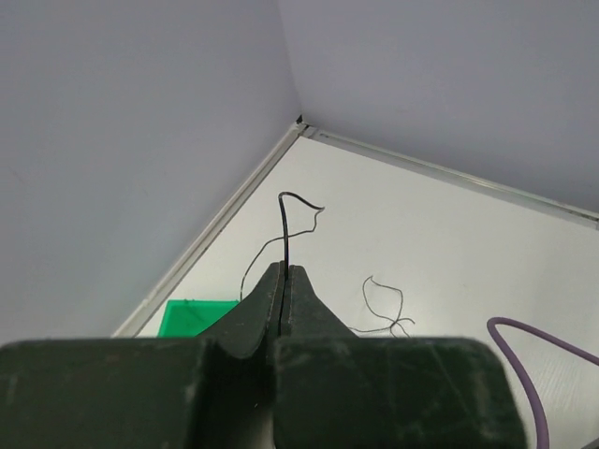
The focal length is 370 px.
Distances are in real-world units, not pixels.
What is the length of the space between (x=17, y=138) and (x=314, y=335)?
491 millimetres

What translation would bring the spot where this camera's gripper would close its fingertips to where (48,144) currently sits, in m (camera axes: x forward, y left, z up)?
(0.298, 0.308, 0.121)

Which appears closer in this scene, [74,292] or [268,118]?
[74,292]

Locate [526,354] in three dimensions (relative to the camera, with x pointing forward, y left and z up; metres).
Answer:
(0.530, -0.328, -0.183)

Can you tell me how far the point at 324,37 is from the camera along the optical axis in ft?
2.28

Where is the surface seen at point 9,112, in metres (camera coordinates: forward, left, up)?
(0.401, 0.323, 0.129)

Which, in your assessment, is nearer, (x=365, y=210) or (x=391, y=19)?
(x=391, y=19)

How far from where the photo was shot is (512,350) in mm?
537

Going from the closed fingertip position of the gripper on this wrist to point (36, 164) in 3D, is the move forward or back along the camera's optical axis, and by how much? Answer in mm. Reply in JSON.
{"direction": "forward", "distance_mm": 295}

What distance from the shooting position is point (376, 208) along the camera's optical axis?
0.72m

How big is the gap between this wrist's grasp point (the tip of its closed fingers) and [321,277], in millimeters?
514

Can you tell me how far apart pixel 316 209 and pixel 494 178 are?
0.36 meters

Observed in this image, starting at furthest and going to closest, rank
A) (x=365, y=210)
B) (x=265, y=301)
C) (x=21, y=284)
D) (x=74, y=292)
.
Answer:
1. (x=365, y=210)
2. (x=74, y=292)
3. (x=21, y=284)
4. (x=265, y=301)

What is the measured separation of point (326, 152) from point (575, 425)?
0.63 meters

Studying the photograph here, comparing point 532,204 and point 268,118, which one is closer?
point 532,204

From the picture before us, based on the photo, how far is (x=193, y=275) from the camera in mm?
705

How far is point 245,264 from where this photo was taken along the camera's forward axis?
27.53 inches

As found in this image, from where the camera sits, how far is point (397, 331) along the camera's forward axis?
58.1cm

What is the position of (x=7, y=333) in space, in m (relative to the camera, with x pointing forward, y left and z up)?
(0.498, 0.406, -0.143)

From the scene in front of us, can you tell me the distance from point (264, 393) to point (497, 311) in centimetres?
60.4

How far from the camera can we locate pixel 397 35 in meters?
0.61

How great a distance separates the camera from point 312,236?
0.71 m

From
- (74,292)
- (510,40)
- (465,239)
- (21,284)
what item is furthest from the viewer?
(465,239)

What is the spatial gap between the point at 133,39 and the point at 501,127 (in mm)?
601

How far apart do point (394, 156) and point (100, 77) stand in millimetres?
570

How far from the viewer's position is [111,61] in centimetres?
47.3

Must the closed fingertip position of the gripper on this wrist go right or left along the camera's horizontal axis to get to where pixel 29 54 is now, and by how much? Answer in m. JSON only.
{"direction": "left", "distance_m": 0.292}
